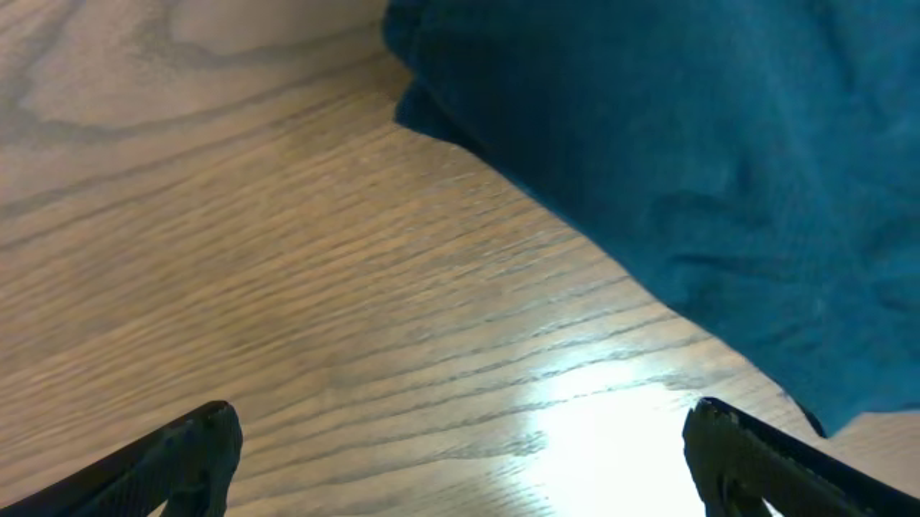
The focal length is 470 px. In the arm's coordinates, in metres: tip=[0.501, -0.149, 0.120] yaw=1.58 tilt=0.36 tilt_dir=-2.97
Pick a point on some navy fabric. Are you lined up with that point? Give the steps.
Navy fabric: at (700, 122)
Spot straight below the gripper: (478, 302)
Error right in the picture ≈ 0.094 m
Error up in the picture ≈ 0.082 m
Picture right, in the arm's axes = (cos(yaw), sin(yaw)) = (cos(1.58), sin(1.58)) = (-0.009, 1.000)
Picture up, in the arm's axes = (-sin(yaw), cos(yaw)) = (-1.000, -0.009)
Move = error right * picture right + error up * picture up = 0.094 * (-0.009, 1.000) + 0.082 * (-1.000, -0.009) = (-0.083, 0.093) m
New position = tip + move = (0.501, -0.149) + (-0.083, 0.093) = (0.418, -0.056) m
Distance to move = sqrt((-0.083)^2 + 0.093^2) = 0.125 m
Lined up (within 0.02 m)? 0.125 >= 0.02, so no
